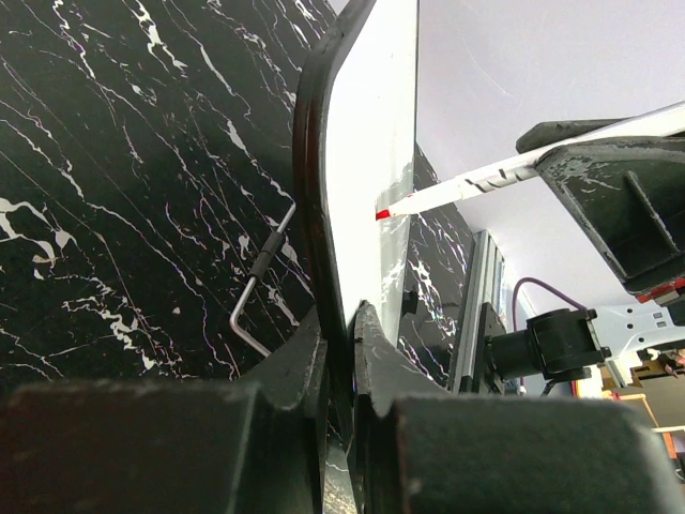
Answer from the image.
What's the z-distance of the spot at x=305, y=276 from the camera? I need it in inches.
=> 14.4 in
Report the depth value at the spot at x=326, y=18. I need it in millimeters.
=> 601 mm
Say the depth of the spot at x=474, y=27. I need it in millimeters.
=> 640 mm
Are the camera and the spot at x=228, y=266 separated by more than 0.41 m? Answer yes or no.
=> no
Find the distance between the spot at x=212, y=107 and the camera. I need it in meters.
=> 0.348 m
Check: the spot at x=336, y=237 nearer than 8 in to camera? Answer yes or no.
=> yes
